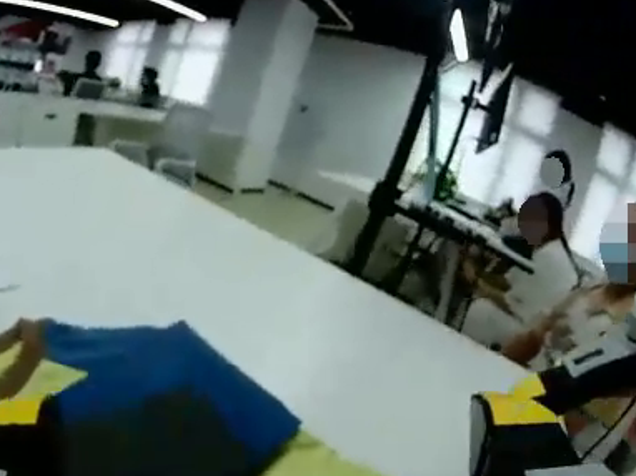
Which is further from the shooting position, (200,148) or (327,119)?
(327,119)

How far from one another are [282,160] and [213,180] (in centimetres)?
127.6

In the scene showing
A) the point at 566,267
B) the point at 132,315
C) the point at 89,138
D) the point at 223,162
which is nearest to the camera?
the point at 132,315

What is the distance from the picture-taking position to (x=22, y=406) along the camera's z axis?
0.216 feet

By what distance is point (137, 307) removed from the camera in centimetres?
29.6

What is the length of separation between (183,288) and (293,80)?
4.61 metres

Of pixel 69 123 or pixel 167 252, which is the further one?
pixel 69 123

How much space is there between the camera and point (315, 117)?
492.0 centimetres

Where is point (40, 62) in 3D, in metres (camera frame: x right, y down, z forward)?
(-3.777, -2.592, 3.393)

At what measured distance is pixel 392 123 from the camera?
4.54 metres

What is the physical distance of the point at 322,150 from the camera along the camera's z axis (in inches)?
194.02

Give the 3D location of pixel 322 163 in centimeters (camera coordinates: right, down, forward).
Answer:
(7.3, -104.7, 495.8)

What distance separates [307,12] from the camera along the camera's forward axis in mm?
4040

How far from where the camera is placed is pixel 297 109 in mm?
5014

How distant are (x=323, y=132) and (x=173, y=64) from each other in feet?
9.14

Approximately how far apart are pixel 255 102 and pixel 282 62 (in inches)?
26.11

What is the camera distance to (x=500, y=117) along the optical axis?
122.1 cm

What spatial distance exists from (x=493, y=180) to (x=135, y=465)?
4.75 m

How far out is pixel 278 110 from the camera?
442.0 centimetres

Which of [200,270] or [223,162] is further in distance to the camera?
[223,162]

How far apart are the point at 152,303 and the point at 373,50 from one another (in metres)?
5.13

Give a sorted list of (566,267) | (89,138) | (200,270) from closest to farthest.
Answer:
(200,270) → (566,267) → (89,138)

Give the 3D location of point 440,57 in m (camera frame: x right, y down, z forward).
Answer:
(0.279, -0.388, 0.669)
